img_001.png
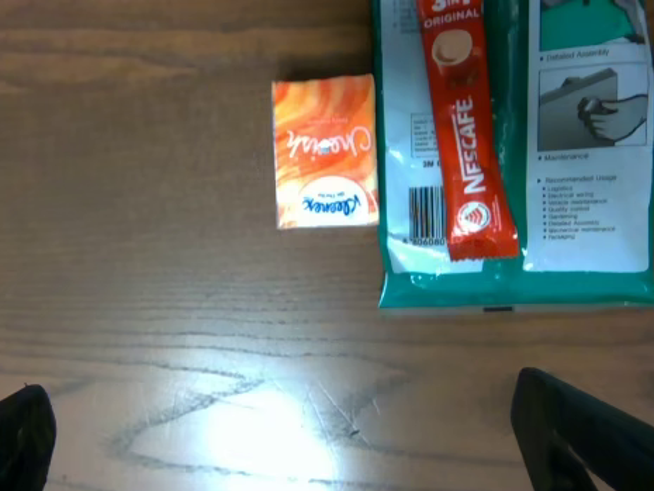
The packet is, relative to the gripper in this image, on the right.
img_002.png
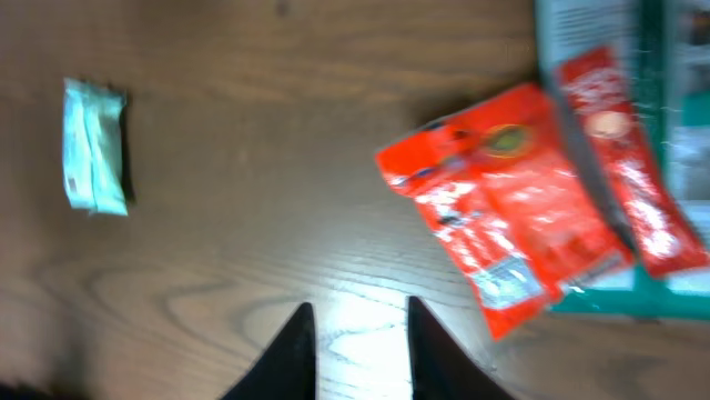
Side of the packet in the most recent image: right.
